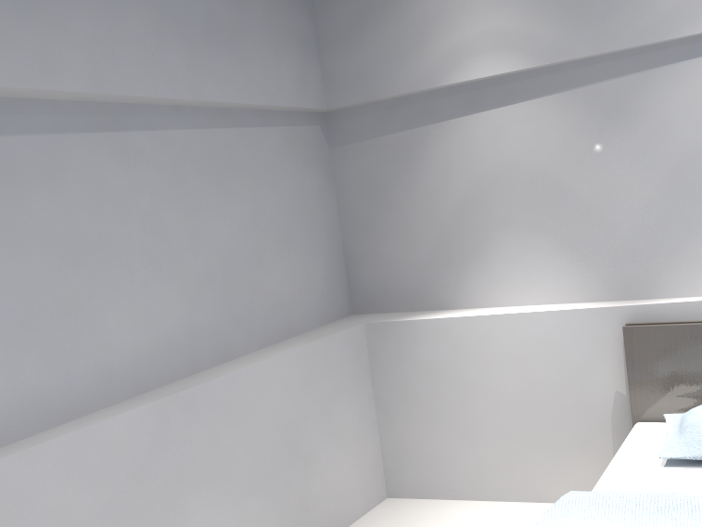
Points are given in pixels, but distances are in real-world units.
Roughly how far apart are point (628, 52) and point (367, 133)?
1.32 meters

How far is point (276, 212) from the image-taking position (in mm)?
3931

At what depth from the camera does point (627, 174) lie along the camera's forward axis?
12.1ft

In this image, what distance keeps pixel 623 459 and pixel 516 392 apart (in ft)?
2.65

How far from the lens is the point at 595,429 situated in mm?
3752

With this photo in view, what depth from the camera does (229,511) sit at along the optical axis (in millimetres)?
3203

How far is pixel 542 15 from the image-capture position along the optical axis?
3.70m

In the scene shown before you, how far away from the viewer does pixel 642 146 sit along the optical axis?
3646 millimetres

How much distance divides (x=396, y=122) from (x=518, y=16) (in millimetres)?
801

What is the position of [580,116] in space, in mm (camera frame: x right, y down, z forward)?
(1038, -665, 3754)

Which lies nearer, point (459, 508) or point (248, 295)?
point (248, 295)

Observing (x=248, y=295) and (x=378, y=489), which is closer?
(x=248, y=295)

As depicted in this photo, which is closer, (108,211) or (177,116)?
(108,211)

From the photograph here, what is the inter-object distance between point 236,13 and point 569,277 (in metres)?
1.94

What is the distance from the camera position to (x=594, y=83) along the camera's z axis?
12.2 ft

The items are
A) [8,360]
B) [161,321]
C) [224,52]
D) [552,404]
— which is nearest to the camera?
[8,360]

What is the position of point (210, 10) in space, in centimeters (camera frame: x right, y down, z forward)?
(-59, -107, 343)

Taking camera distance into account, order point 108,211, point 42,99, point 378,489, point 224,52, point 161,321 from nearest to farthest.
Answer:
point 42,99 < point 108,211 < point 161,321 < point 224,52 < point 378,489

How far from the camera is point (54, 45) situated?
8.71 feet

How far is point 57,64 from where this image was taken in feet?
8.73

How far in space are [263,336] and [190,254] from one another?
602mm

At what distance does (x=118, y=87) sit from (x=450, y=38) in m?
1.70

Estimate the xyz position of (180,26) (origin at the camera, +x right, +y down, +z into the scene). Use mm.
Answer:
(-680, -944, 3242)
